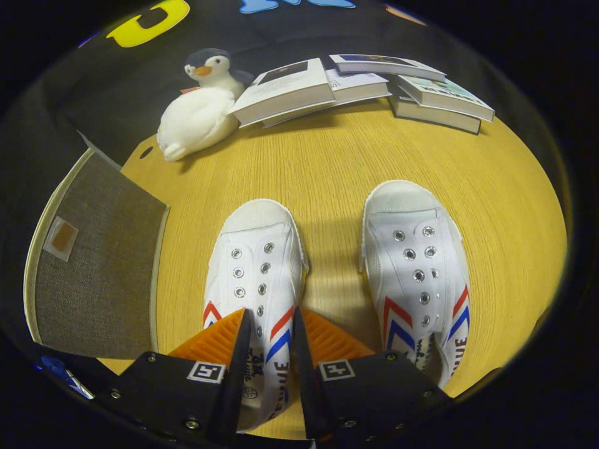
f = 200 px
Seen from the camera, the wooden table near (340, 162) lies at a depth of 24.2 cm.
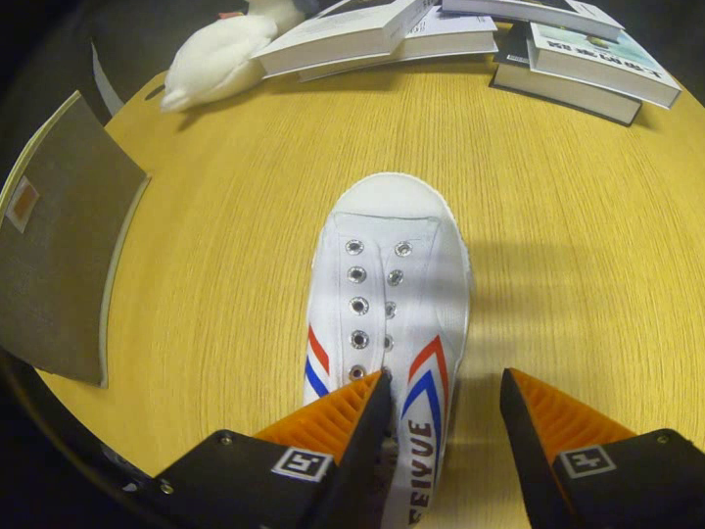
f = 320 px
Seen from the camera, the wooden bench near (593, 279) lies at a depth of 16.8 cm.
